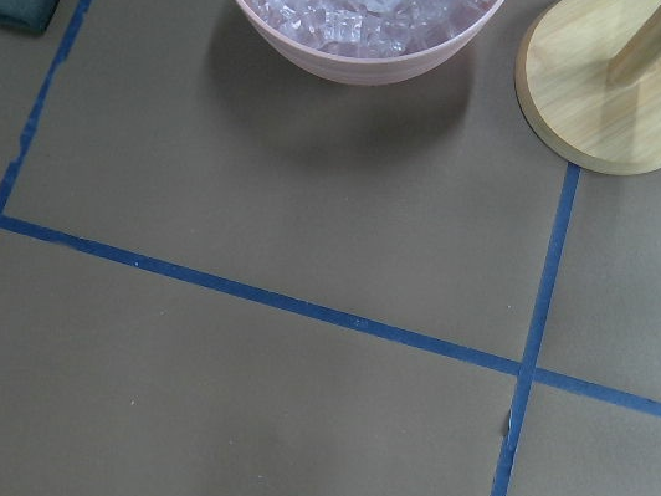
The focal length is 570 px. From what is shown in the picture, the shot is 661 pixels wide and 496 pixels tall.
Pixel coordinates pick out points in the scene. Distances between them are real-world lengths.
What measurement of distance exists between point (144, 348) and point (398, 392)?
7.03 inches

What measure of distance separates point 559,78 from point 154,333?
1.136 feet

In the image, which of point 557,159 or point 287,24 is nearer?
point 287,24

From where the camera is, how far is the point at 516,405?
387 mm

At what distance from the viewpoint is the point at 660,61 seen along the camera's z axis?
1.384 ft

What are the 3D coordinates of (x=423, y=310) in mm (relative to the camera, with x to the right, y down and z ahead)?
(65, 44, 403)

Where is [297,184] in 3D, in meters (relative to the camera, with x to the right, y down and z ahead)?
(-0.024, -0.046, 0.424)

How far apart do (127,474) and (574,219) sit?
359 millimetres

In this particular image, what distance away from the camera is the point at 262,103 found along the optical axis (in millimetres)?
438

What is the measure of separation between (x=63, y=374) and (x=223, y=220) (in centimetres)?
15.2

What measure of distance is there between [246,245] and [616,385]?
27.7cm

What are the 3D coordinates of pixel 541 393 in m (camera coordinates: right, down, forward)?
(0.145, 0.100, 0.389)

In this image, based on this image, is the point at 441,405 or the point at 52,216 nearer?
the point at 441,405

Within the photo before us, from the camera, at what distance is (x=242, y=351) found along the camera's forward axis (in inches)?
15.77

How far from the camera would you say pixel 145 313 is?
1.338 feet

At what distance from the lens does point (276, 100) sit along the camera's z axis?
439 mm

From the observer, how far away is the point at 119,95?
0.443 metres

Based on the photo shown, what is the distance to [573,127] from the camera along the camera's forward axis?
0.415 meters

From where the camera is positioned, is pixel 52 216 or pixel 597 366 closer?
pixel 597 366

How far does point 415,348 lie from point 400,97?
18.8cm

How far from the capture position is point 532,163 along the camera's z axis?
0.423 metres
